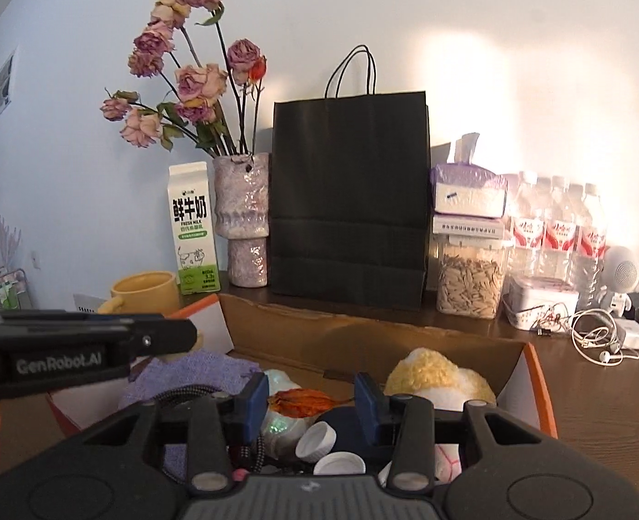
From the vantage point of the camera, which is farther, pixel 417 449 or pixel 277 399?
pixel 277 399

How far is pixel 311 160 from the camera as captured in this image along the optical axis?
52.3cm

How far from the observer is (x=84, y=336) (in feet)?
0.300

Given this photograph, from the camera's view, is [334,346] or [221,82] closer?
[334,346]

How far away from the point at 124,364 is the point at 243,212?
1.574ft

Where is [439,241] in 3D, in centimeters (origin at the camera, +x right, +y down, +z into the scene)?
(16.8, -2.8, 46.0)

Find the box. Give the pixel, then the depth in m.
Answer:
[540, 382], 0.186 m

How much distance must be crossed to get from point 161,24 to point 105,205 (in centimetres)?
66.2

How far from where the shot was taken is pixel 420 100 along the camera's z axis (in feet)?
1.394

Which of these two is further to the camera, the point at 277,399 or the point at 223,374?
the point at 223,374

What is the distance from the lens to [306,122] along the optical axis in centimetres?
51.5

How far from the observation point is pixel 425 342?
28.7cm

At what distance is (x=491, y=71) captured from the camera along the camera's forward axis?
0.466m

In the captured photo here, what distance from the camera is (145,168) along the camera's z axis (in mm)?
787

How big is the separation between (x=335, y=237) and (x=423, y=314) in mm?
177

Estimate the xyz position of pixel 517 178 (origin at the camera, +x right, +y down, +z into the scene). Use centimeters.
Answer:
(31.9, -14.0, 47.8)

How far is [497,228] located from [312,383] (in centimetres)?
30.6

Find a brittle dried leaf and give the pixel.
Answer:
(304, 402)

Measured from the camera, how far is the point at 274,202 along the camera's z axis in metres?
0.557
